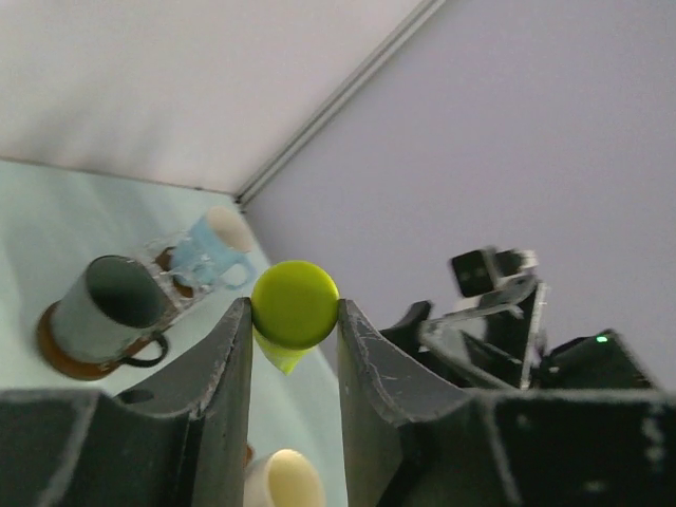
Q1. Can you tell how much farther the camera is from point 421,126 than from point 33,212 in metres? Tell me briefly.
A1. The camera's distance to point 421,126 is greater than its distance to point 33,212 by 0.29 meters.

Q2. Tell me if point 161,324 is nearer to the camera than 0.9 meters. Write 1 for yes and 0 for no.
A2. 1

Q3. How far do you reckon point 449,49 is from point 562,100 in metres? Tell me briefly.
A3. Straight-line distance, point 449,49 to point 562,100: 0.22 meters.

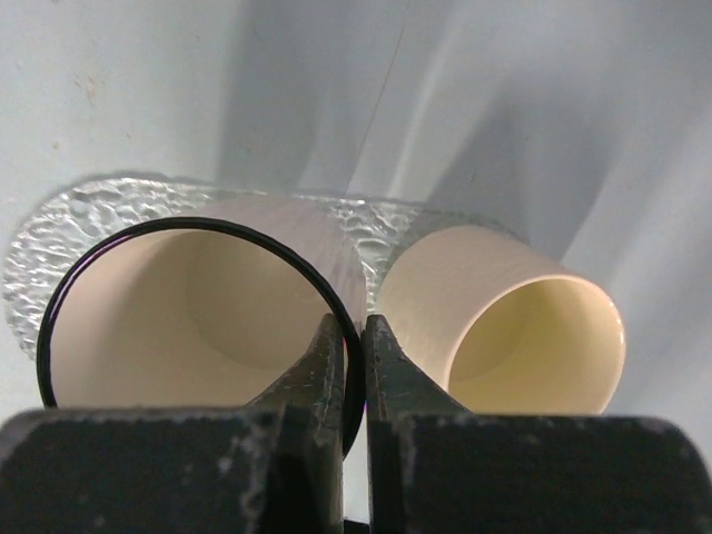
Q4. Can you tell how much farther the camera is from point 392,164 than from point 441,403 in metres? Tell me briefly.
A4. The camera's distance to point 392,164 is greater than its distance to point 441,403 by 0.18 meters.

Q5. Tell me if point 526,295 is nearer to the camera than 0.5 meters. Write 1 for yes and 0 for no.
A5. 1

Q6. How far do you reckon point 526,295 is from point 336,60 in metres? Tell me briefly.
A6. Straight-line distance, point 526,295 to point 336,60: 0.17 meters.

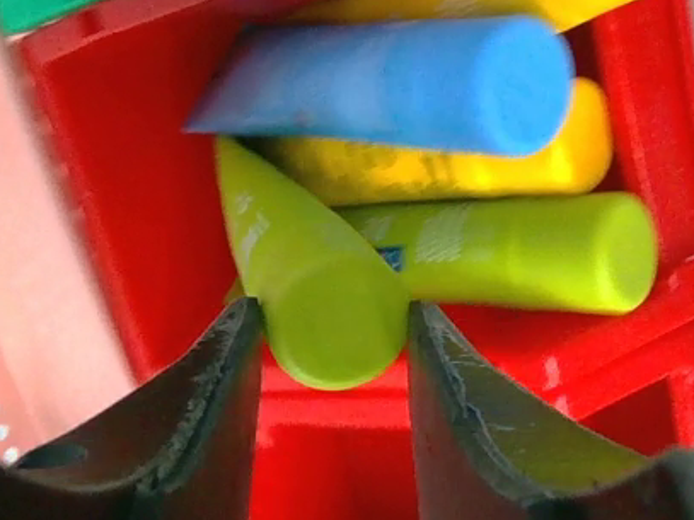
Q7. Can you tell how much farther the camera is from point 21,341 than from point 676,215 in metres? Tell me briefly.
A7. The camera's distance to point 21,341 is greater than its distance to point 676,215 by 0.23 meters.

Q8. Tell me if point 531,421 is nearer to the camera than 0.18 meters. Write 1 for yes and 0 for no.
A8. 1

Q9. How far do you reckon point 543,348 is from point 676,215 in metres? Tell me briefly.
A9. Straight-line distance, point 543,348 to point 676,215: 0.05 meters.

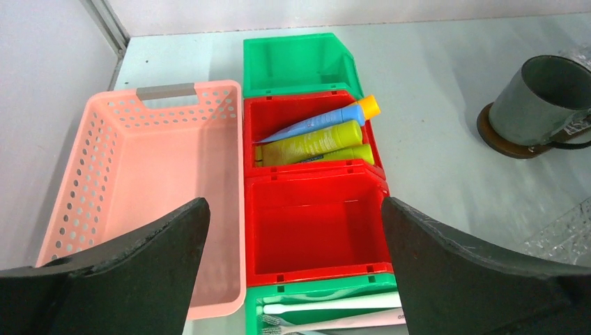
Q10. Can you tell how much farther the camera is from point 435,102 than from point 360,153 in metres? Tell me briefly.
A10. The camera's distance to point 435,102 is greater than its distance to point 360,153 by 0.13 meters.

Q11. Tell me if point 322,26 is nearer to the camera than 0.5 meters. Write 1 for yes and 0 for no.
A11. 0

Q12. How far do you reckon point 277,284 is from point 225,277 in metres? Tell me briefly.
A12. Straight-line distance, point 277,284 to point 225,277: 0.10 meters.

